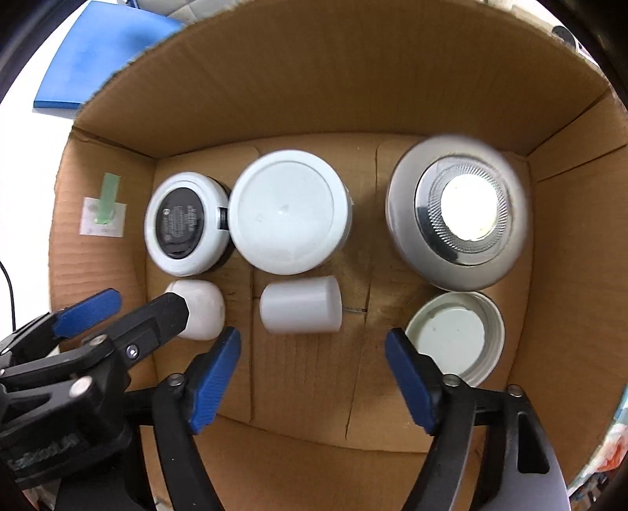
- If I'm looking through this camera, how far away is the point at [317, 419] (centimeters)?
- around 15.5 cm
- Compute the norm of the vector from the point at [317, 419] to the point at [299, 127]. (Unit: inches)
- around 8.0 in
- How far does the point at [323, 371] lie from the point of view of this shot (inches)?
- around 6.0 in
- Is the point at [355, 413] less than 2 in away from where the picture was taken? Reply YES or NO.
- NO
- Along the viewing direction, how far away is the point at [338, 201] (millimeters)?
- around 107 mm
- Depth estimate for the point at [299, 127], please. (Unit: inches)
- around 5.3 in
